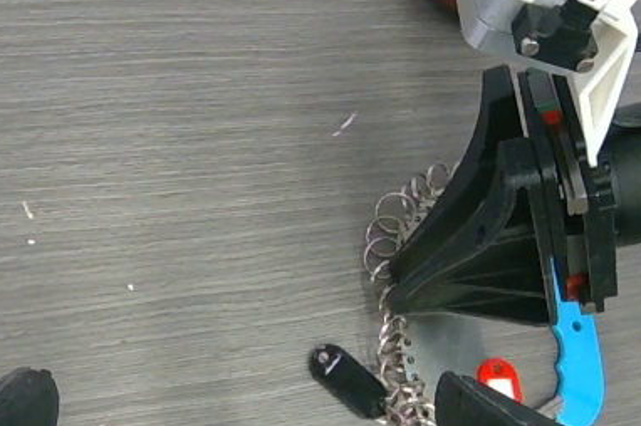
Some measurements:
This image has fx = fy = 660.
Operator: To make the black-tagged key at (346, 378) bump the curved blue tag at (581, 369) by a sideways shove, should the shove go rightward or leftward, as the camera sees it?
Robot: rightward
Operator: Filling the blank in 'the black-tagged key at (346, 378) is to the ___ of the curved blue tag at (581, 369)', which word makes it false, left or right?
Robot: right
